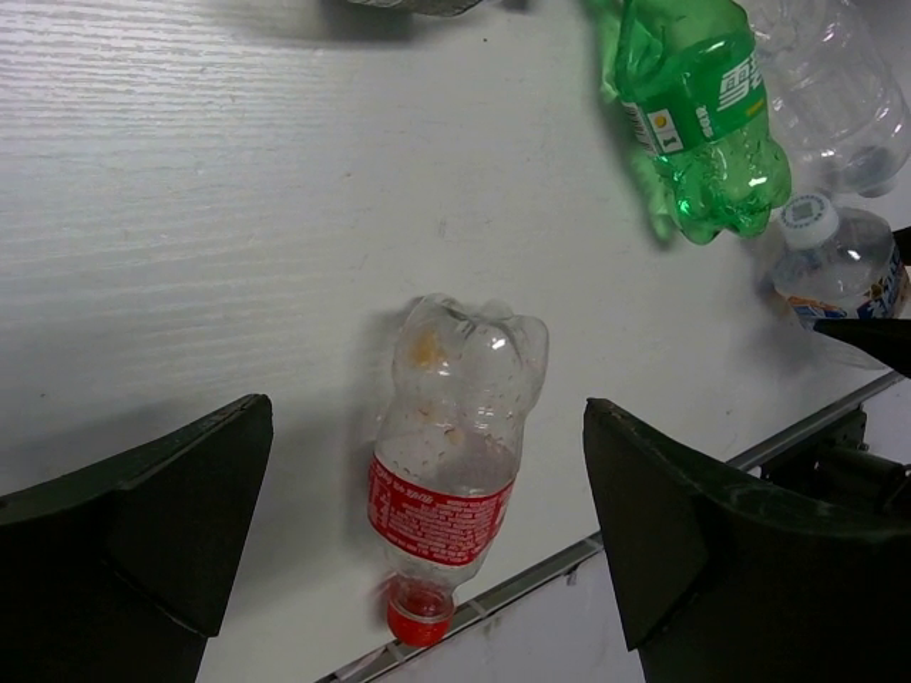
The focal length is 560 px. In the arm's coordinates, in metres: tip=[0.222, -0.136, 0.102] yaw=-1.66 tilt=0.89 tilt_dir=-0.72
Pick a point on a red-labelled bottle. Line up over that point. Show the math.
Red-labelled bottle: at (470, 366)
Spot straight below the gripper: (299, 352)
Gap right in the image ≈ 0.043 m
Gap up in the image ≈ -0.001 m
Image right, in the arm's axes = (cos(yaw), sin(yaw)) = (cos(-1.66), sin(-1.66)) = (-0.089, -0.996)
Image up, in the arm's axes = (-sin(yaw), cos(yaw)) = (0.996, -0.089)
Move = gap right * image right + gap up * image up = 0.043 * (-0.089, -0.996) + (-0.001) * (0.996, -0.089) = (-0.005, -0.043) m
New position = tip + move = (0.222, -0.136) + (-0.005, -0.043) = (0.217, -0.179) m
Distance to move = sqrt((-0.005)^2 + (-0.043)^2) = 0.043 m
Lined up before moving (within 0.02 m)? 0.043 >= 0.02, so no
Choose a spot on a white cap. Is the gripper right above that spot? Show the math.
White cap: at (807, 216)
Spot straight below the gripper: (299, 352)
Gap right in the image ≈ 0.336 m
Gap up in the image ≈ 0.057 m
Image right, in the arm's axes = (cos(yaw), sin(yaw)) = (cos(-1.66), sin(-1.66)) = (-0.089, -0.996)
Image up, in the arm's axes = (-sin(yaw), cos(yaw)) = (0.996, -0.089)
Move = gap right * image right + gap up * image up = 0.336 * (-0.089, -0.996) + 0.057 * (0.996, -0.089) = (0.027, -0.340) m
New position = tip + move = (0.222, -0.136) + (0.027, -0.340) = (0.249, -0.476) m
Distance to move = sqrt(0.027^2 + (-0.340)^2) = 0.341 m
Lined up (within 0.02 m)? 0.341 >= 0.02, so no
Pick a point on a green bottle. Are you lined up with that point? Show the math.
Green bottle: at (691, 88)
Spot straight below the gripper: (299, 352)
Gap right in the image ≈ 0.167 m
Gap up in the image ≈ 0.110 m
Image right, in the arm's axes = (cos(yaw), sin(yaw)) = (cos(-1.66), sin(-1.66)) = (-0.089, -0.996)
Image up, in the arm's axes = (-sin(yaw), cos(yaw)) = (0.996, -0.089)
Move = gap right * image right + gap up * image up = 0.167 * (-0.089, -0.996) + 0.110 * (0.996, -0.089) = (0.095, -0.176) m
New position = tip + move = (0.222, -0.136) + (0.095, -0.176) = (0.317, -0.312) m
Distance to move = sqrt(0.095^2 + (-0.176)^2) = 0.200 m
Lined up (within 0.02 m)? 0.200 >= 0.02, so no
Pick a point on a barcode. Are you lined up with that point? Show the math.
Barcode: at (634, 113)
Spot straight below the gripper: (299, 352)
Gap right in the image ≈ 0.165 m
Gap up in the image ≈ 0.104 m
Image right, in the arm's axes = (cos(yaw), sin(yaw)) = (cos(-1.66), sin(-1.66)) = (-0.089, -0.996)
Image up, in the arm's axes = (-sin(yaw), cos(yaw)) = (0.996, -0.089)
Move = gap right * image right + gap up * image up = 0.165 * (-0.089, -0.996) + 0.104 * (0.996, -0.089) = (0.089, -0.174) m
New position = tip + move = (0.222, -0.136) + (0.089, -0.174) = (0.311, -0.310) m
Distance to move = sqrt(0.089^2 + (-0.174)^2) = 0.195 m
Lined up (within 0.02 m)? 0.195 >= 0.02, so no
